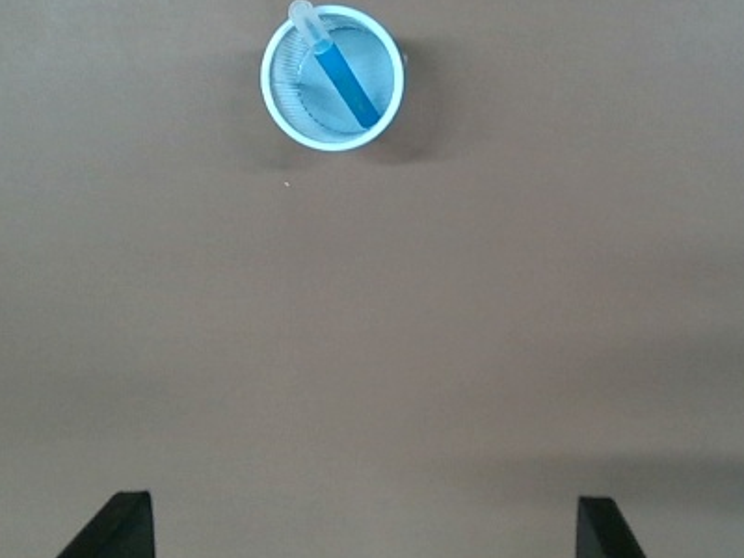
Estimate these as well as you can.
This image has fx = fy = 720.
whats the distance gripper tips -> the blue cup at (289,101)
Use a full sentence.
Right now, the blue cup at (289,101) is 15.3 inches from the gripper tips.
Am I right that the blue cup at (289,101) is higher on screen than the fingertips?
Yes.
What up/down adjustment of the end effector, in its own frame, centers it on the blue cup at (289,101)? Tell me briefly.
Shift 4.9 inches up.
